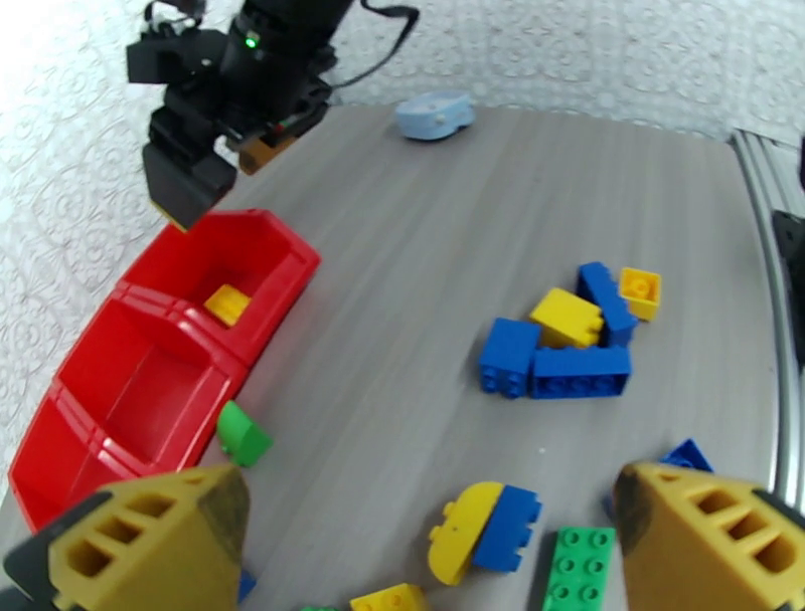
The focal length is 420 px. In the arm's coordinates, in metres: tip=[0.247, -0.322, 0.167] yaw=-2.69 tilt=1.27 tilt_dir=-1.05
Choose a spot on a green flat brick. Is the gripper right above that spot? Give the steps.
Green flat brick: pixel (577, 564)
Going straight down, the gripper lands at: (473, 562)
Gap right in the image ≈ 0.054 m
Gap up in the image ≈ -0.008 m
Image right, in the arm's axes = (cos(yaw), sin(yaw)) = (cos(-2.69), sin(-2.69)) = (-0.900, -0.436)
Image up, in the arm's axes = (-sin(yaw), cos(yaw)) = (0.436, -0.900)
Move = gap right × image right + gap up × image up = 0.054 × (-0.900, -0.436) + (-0.008) × (0.436, -0.900) = (-0.052, -0.016) m
New position = tip + move = (0.247, -0.322) + (-0.052, -0.016) = (0.195, -0.338) m
Distance to move = √((-0.052)² + (-0.016)²) = 0.054 m
Lined up (within 0.02 m)? 0.054 ≥ 0.02, so no
